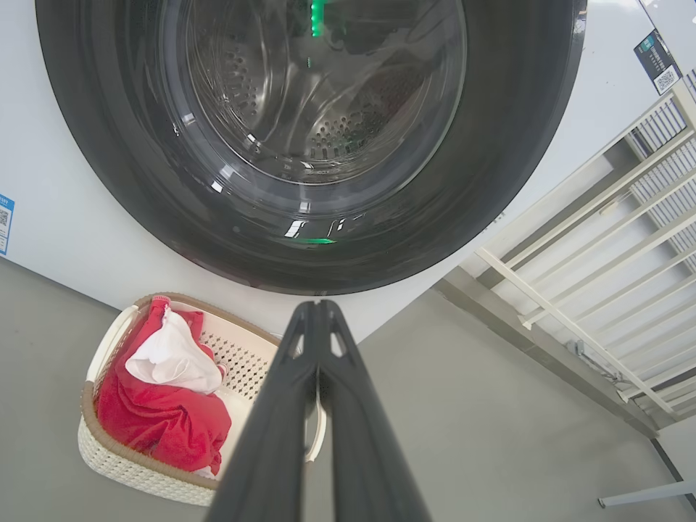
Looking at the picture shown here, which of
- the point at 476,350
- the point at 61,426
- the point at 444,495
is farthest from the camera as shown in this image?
the point at 476,350

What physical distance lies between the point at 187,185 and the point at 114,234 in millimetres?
153

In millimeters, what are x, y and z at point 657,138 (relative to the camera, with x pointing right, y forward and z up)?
(1156, 1371, 458)

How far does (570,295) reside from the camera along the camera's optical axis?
1795 millimetres

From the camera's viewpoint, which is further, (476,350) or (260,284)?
(476,350)

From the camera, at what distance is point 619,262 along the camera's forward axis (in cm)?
166.6

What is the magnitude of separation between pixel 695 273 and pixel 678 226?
0.335 m

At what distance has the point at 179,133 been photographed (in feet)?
1.295

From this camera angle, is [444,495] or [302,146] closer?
[302,146]

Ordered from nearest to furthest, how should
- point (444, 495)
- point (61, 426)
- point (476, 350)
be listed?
point (61, 426) < point (444, 495) < point (476, 350)

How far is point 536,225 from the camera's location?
67.11 inches

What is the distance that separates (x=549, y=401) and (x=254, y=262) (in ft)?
5.702

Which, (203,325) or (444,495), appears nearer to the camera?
(203,325)

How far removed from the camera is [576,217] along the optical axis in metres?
1.609

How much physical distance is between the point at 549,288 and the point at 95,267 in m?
1.934

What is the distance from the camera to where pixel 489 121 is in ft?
1.233

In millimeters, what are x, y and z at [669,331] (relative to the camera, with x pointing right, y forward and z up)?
(1689, 1885, -371)

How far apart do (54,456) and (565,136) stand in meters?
0.720

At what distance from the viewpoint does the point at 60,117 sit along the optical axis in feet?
1.194

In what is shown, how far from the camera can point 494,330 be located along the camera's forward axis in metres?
1.815

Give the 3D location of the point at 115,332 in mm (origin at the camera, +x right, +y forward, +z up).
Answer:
(-264, 374, -81)

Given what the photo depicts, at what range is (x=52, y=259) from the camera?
47.5 centimetres
